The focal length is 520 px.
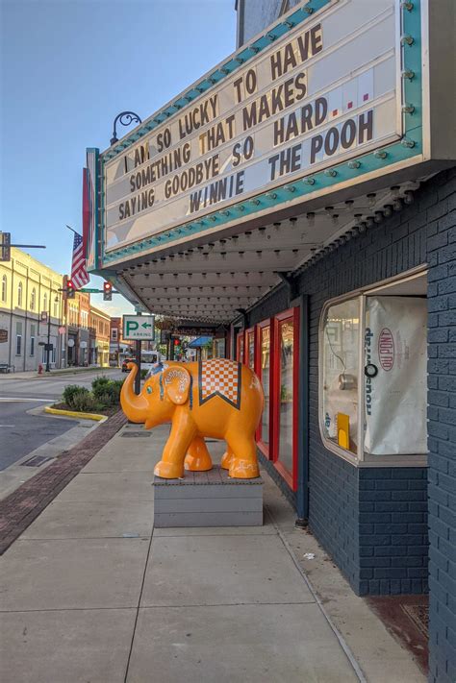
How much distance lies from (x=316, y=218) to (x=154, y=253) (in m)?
1.65

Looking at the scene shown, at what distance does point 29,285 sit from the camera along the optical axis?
161ft

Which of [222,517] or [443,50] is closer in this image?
[443,50]

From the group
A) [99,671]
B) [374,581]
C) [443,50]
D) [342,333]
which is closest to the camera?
[443,50]

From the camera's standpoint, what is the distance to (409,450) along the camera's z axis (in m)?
4.05

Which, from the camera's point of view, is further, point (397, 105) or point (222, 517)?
point (222, 517)

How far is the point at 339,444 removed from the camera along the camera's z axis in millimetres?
4574

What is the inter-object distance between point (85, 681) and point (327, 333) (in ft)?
11.1

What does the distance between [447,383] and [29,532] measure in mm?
4473

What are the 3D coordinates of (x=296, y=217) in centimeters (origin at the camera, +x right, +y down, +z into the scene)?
(46, -84, 351)

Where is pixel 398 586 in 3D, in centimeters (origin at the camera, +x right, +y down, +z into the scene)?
(130, 186, 396)

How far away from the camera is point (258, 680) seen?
2904mm

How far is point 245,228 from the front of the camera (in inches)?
143

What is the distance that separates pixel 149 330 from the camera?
43.9 feet

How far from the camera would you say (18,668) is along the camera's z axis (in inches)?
119

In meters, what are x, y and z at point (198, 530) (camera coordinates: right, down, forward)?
(-0.30, 1.96, 5.40)

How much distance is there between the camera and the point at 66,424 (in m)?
14.4

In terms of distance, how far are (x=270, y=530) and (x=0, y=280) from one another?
43.0 metres

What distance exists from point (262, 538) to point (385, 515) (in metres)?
1.64

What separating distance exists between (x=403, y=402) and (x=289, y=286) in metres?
2.30

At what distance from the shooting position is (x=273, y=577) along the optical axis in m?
4.26

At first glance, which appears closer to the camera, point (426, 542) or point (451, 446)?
point (451, 446)

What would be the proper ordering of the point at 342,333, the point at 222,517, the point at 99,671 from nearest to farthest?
the point at 99,671
the point at 342,333
the point at 222,517
